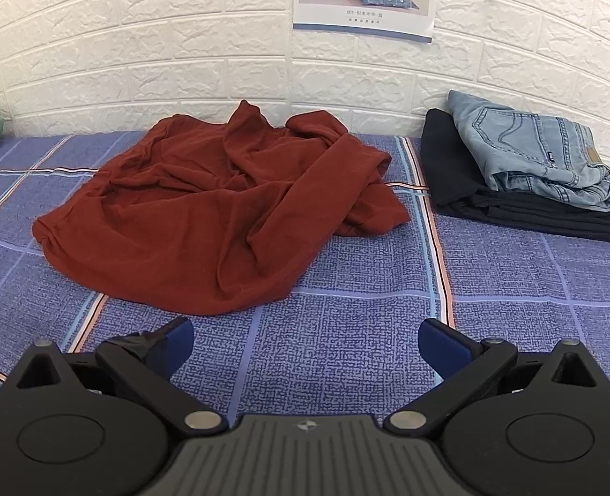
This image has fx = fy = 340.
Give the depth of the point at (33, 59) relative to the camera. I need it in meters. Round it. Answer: 0.44 m
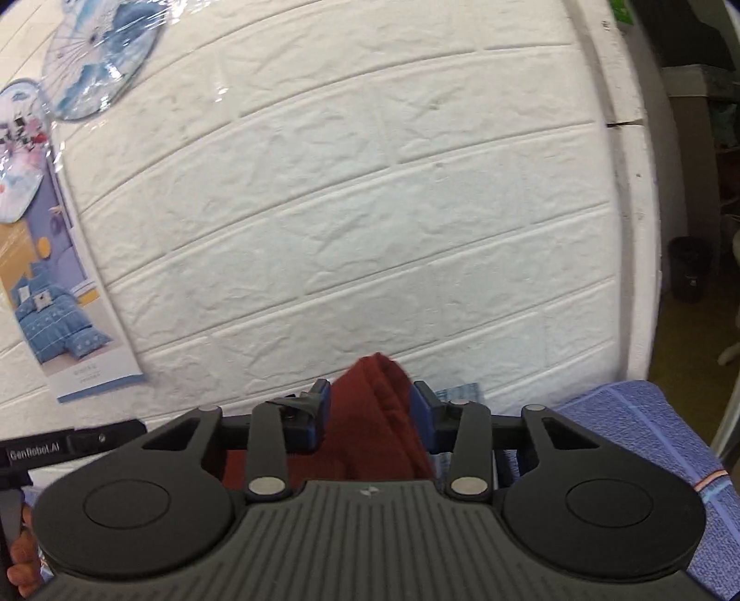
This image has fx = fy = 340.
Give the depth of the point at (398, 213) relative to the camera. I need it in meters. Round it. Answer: 0.24 m
